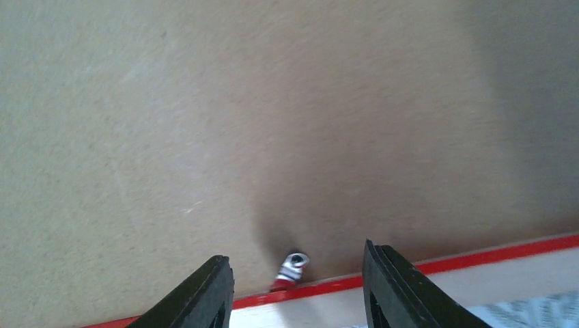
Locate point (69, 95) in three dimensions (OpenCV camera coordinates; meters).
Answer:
(-0.094, -0.030, 0.123)

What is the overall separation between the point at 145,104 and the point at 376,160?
95mm

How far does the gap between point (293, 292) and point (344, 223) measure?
3.6 cm

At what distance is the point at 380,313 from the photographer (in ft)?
0.28

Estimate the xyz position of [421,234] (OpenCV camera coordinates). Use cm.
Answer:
(5.0, 2.6, 11.2)

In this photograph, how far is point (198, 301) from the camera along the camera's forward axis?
0.216 feet

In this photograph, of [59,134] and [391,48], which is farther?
[59,134]

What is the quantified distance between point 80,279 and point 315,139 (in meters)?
0.14

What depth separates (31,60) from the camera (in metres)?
0.12

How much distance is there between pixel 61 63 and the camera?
4.75 inches

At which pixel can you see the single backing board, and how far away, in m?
(273, 123), 0.114 m

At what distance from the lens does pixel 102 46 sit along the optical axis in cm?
11.7

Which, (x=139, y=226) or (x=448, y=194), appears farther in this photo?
(x=139, y=226)

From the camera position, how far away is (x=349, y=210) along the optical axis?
0.12 m

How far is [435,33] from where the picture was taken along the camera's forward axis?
0.10 metres

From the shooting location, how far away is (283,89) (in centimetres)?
11.1

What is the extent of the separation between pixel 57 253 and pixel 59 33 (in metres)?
0.10

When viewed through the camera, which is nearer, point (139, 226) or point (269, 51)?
point (269, 51)
